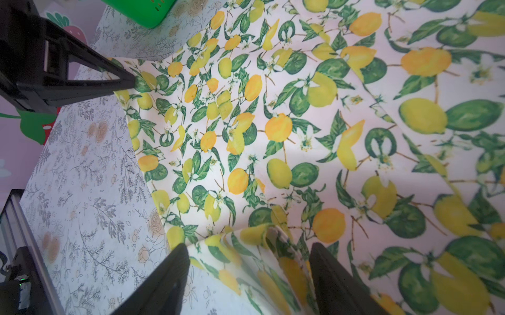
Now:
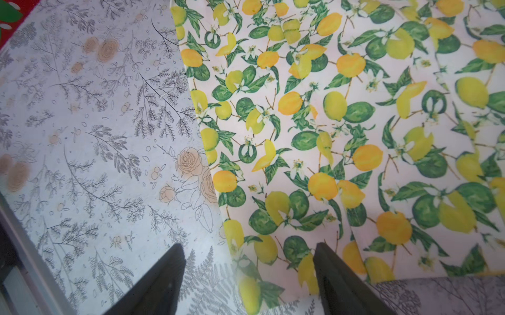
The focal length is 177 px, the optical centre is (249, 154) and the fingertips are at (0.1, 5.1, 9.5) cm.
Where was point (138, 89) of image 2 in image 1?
[121, 161]
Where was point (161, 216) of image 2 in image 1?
[140, 276]
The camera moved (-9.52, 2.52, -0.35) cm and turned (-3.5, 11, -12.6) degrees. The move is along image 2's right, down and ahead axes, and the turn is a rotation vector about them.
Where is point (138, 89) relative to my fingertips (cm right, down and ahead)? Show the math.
Match in image 1: (121, 161)
Lens distortion: small
With the camera's turn undone = (121, 161) rotated by (3.5, -11, 12.6) degrees = (63, 113)
Parallax in x = 63 - 138 = -75 px
Pixels from centre = 63 - 249 = -186 px
Depth = (focal length × move right - pixels from centre × move ahead) / parallax = (177 × (-9.52) - (-186) × (-0.35)) / (-75) = (-1685.04 - 65.1) / (-75) = -1750.14 / (-75) = 23.3 cm
Right of the camera ≈ -14.6 cm
Down from the camera ≈ -8.0 cm
From the fingertips = (right, down, depth) - fingertips = (-14.6, -8.0, 23.3) - (0.1, 5.1, 9.5) = (-14.7, -13.1, 13.8) cm
Between the fingers? no
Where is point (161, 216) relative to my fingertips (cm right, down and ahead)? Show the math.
Match in image 1: (140, 276)
Lens distortion: small
With the camera's turn undone = (140, 276) rotated by (3.5, -11, 12.6) degrees = (64, 246)
Parallax in x = 64 - 161 = -97 px
Pixels from centre = 64 - 249 = -185 px
Depth = (focal length × move right - pixels from centre × move ahead) / parallax = (177 × (-9.52) - (-185) × (-0.35)) / (-97) = (-1685.04 - 64.75) / (-97) = -1749.79 / (-97) = 18.0 cm
Right of the camera ≈ -8.9 cm
Down from the camera ≈ 5.9 cm
From the fingertips = (right, down, depth) - fingertips = (-8.9, 5.9, 18.0) - (0.1, 5.1, 9.5) = (-9.0, 0.8, 8.5) cm
Between the fingers? no
